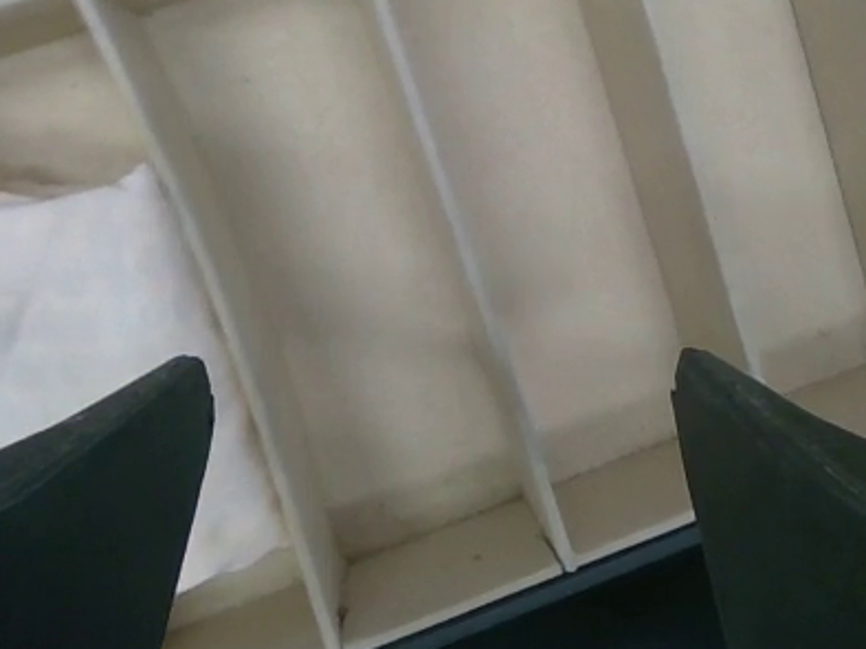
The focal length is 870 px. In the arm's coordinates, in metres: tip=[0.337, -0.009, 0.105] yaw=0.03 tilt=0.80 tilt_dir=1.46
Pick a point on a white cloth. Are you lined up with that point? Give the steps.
White cloth: at (51, 300)
Where the gripper would land if lowered straight down: (403, 305)
Gap right in the image ≈ -0.077 m
Gap up in the image ≈ 0.009 m
Image right, in the arm's axes = (cos(yaw), sin(yaw)) = (cos(0.03), sin(0.03)) = (1.000, 0.030)
Image up, in the arm's axes = (-sin(yaw), cos(yaw)) = (-0.030, 1.000)
Move = gap right × image right + gap up × image up = -0.077 × (1.000, 0.030) + 0.009 × (-0.030, 1.000) = (-0.077, 0.007) m
New position = tip + move = (0.337, -0.009) + (-0.077, 0.007) = (0.260, -0.002) m
Distance to move = √((-0.077)² + 0.007²) = 0.077 m
Lined up (within 0.02 m)? 0.077 ≥ 0.02, so no
